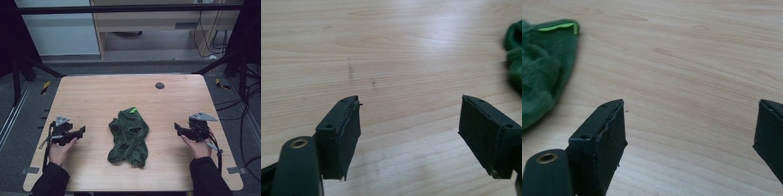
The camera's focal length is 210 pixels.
(1) How much further from the lens than pixel (x=654, y=120) is pixel (x=718, y=19)? Measure in m. A rough figure will do.
Solution: About 0.08 m
(2) the depth at pixel (x=598, y=145)? Measure in m. A rough figure will do.
Solution: About 0.07 m
(3) Which would the camera see as farther away: pixel (x=741, y=104) or pixel (x=618, y=68)?
Solution: Pixel (x=618, y=68)
(4) closest to cam between pixel (x=582, y=150) and pixel (x=577, y=67)?
Solution: Pixel (x=582, y=150)
(5) Give the 3D distance separating pixel (x=577, y=67) and pixel (x=718, y=19). Measure in m. A rough figure will do.
Solution: About 0.18 m
(6) Taking depth into account, what's the distance between pixel (x=582, y=150) and pixel (x=741, y=104)? Measure in m. A rough figure will do.
Solution: About 0.16 m
